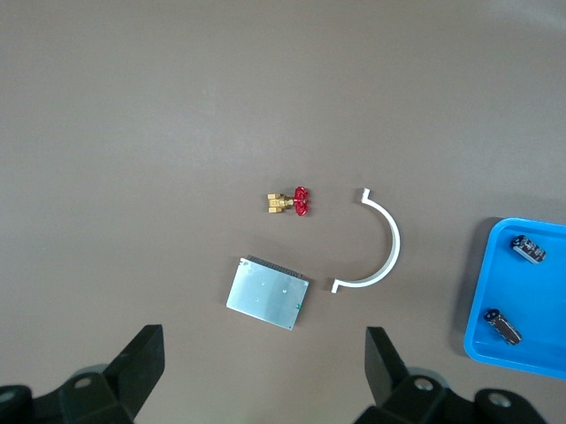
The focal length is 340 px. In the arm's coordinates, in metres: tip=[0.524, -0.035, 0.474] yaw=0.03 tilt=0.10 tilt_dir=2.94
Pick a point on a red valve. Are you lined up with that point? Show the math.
Red valve: at (302, 200)
Where the gripper would land: (306, 232)
Gap right in the picture ≈ -0.005 m
Gap up in the picture ≈ 0.059 m
Picture right, in the arm's axes = (cos(yaw), sin(yaw)) = (cos(0.03), sin(0.03)) = (1.000, 0.030)
Picture up, in the arm's axes = (-sin(yaw), cos(yaw)) = (-0.030, 1.000)
Move = gap right × picture right + gap up × picture up = -0.005 × (1.000, 0.030) + 0.059 × (-0.030, 1.000) = (-0.007, 0.059) m
Target = tip + move = (0.524, -0.035) + (-0.007, 0.059) = (0.517, 0.024) m
Distance to move = √((-0.007)² + 0.059²) = 0.059 m
Lined up (within 0.02 m)? 0.059 ≥ 0.02, so no
